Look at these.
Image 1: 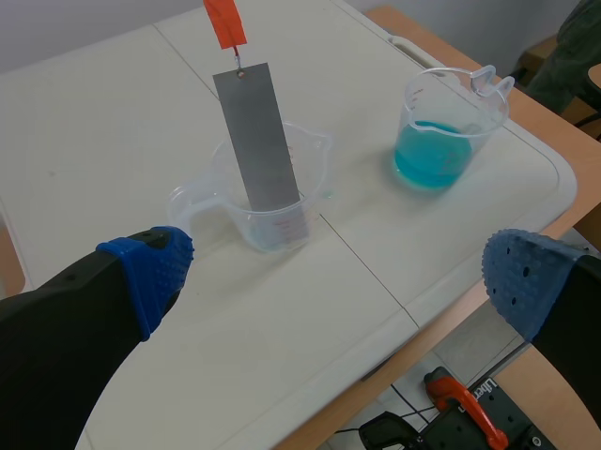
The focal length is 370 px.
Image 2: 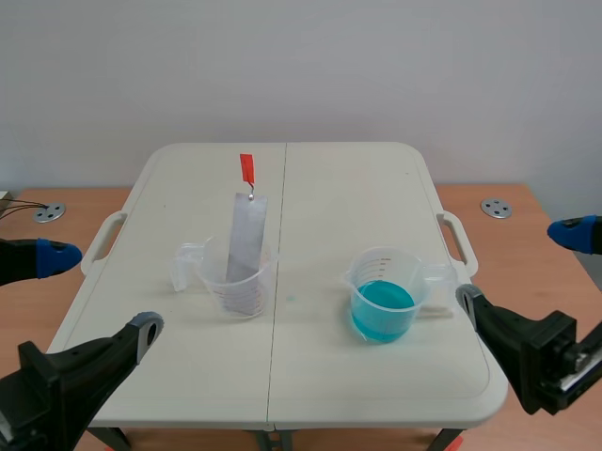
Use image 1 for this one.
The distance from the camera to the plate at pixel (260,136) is 290 millimeters.
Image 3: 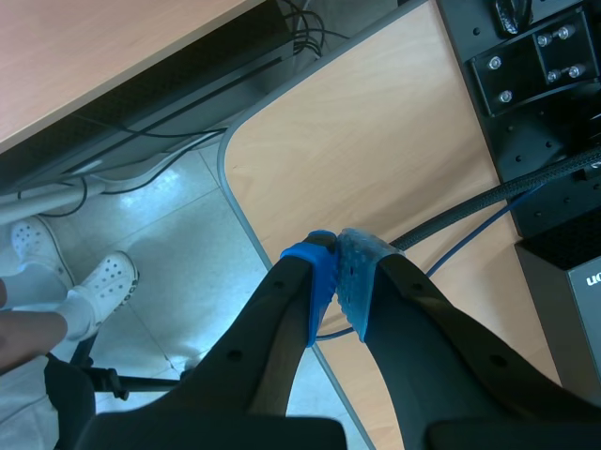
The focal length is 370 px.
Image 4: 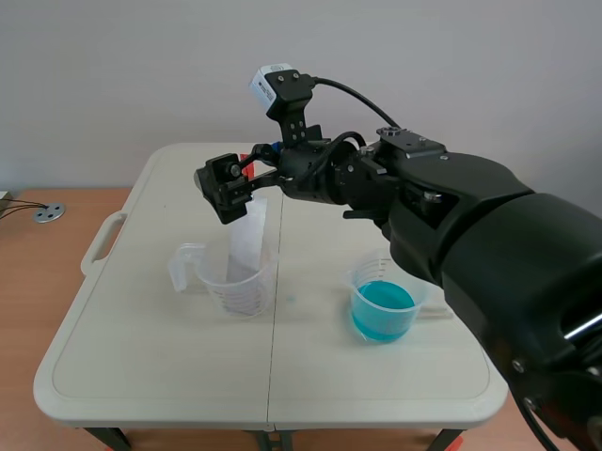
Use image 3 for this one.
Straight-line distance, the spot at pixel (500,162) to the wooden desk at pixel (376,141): 118 millimeters.
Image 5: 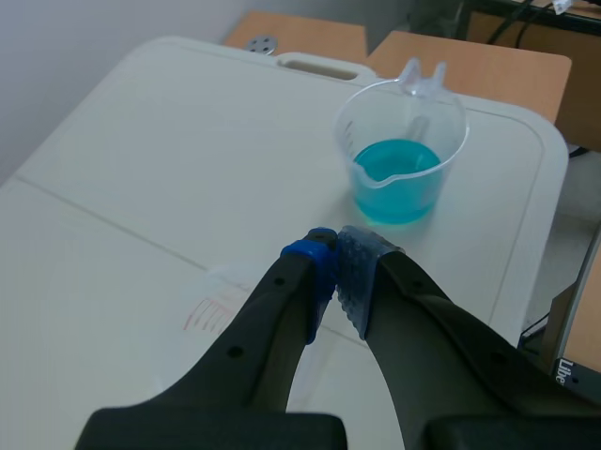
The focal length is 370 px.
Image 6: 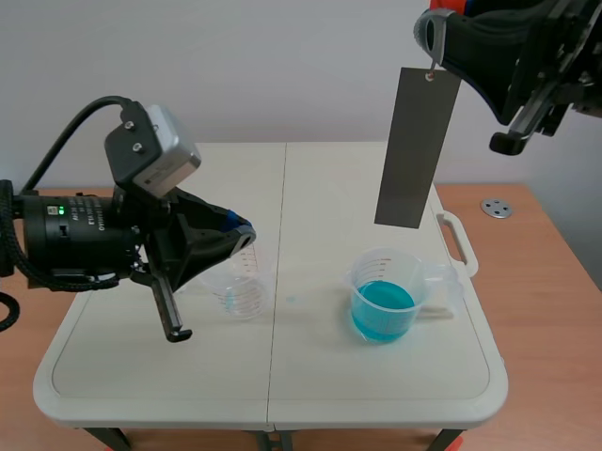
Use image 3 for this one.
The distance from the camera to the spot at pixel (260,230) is 366 millimeters.
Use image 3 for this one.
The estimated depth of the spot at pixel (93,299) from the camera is 979 millimeters.
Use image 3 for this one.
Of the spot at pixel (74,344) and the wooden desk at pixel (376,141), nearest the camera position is the wooden desk at pixel (376,141).
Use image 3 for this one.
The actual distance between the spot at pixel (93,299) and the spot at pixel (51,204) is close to 279 millimeters.
